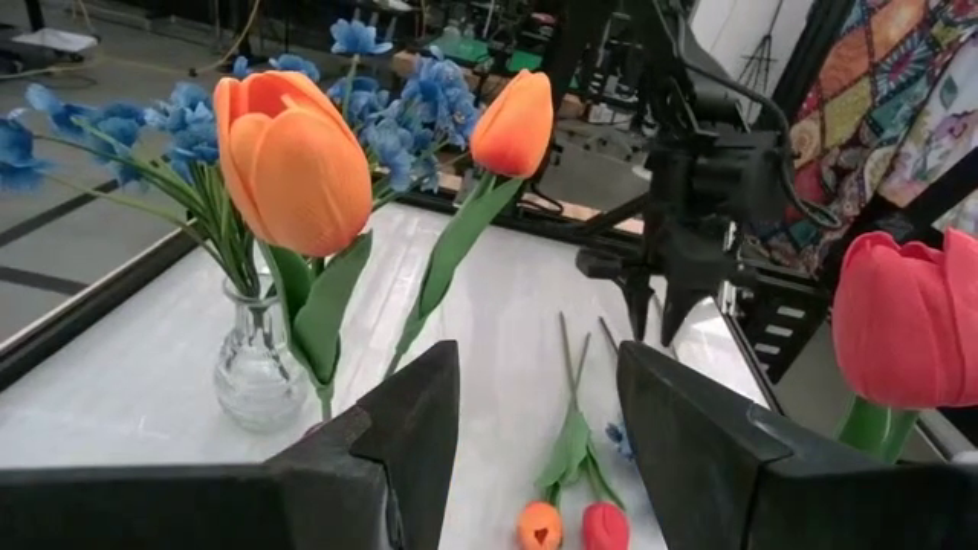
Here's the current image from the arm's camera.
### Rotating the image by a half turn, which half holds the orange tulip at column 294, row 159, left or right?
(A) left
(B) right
B

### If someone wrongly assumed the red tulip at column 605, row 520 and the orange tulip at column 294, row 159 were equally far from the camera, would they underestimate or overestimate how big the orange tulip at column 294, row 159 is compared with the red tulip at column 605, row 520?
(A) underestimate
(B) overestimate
B

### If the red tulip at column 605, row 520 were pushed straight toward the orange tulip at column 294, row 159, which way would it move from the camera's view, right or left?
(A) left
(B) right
A

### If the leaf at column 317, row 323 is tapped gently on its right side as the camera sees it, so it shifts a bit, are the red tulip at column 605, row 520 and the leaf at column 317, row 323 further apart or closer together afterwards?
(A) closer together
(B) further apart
B

